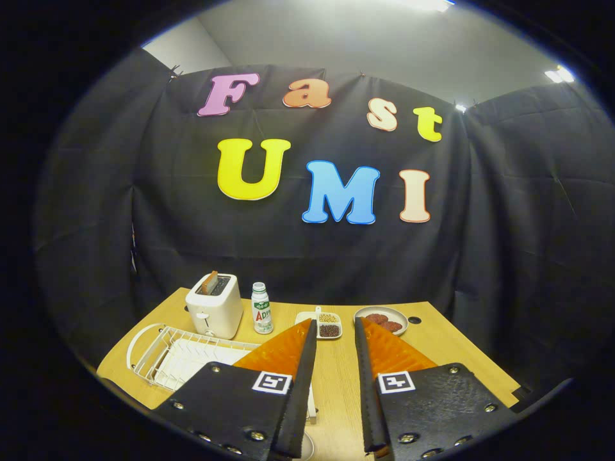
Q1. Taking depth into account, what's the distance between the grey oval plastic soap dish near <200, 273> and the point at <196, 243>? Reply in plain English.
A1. This photo doesn't show any grey oval plastic soap dish.

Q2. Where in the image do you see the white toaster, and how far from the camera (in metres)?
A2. <214, 306>, 0.476 m

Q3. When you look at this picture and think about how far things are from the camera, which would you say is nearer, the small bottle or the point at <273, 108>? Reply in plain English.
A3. Of the small bottle and the point at <273, 108>, the shallower in depth is the small bottle.

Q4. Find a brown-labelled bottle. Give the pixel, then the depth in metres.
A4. I can't tell, because I don't see any brown-labelled bottle.

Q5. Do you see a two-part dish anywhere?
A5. Yep

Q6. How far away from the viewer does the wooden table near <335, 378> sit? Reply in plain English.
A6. The distance between the lens and the wooden table near <335, 378> is 0.392 m.

